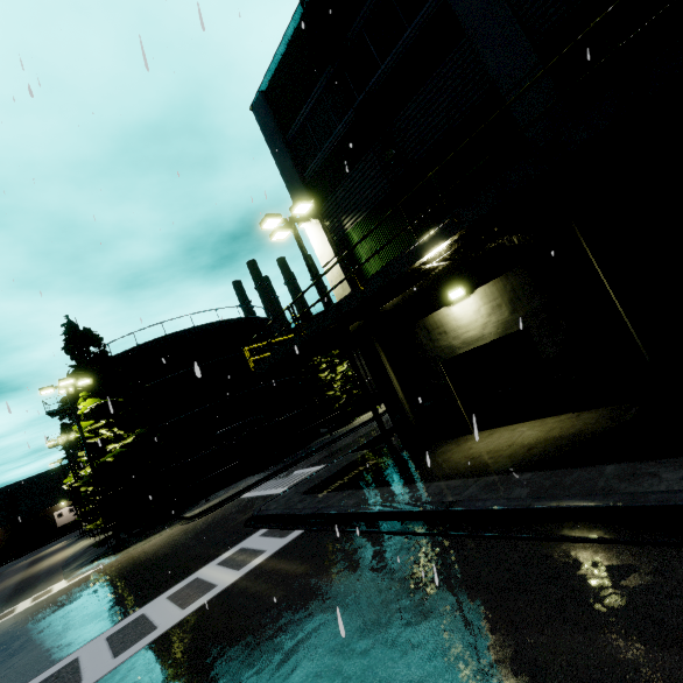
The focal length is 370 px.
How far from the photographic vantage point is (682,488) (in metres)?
4.57

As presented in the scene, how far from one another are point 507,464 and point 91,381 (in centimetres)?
2655

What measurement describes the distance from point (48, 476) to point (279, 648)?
253ft

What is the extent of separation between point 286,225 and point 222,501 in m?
15.8

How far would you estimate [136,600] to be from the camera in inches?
438

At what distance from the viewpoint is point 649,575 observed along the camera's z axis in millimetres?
3916

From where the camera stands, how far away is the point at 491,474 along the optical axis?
7706 mm

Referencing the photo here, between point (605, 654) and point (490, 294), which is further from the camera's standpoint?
point (490, 294)

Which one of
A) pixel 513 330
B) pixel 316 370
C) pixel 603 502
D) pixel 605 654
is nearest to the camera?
pixel 605 654

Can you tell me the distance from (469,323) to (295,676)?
864 centimetres

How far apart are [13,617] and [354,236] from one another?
21809mm

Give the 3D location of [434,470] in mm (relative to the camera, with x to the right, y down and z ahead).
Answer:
(2420, 3316, 9683)

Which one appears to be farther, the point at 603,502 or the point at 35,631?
the point at 35,631

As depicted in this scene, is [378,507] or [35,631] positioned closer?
[378,507]

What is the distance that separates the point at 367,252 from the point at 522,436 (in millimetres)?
7460

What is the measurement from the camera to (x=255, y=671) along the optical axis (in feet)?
17.7

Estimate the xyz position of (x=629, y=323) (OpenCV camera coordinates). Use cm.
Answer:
(608, -40, 768)

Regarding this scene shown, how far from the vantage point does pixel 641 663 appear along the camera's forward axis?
10.2ft

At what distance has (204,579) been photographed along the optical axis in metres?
10.3

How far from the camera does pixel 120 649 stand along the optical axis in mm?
8251

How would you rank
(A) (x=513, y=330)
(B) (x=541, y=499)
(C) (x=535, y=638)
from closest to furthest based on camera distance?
(C) (x=535, y=638) → (B) (x=541, y=499) → (A) (x=513, y=330)

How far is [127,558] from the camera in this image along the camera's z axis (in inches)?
721

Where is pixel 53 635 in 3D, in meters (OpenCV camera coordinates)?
(-8.53, 8.69, 11.47)
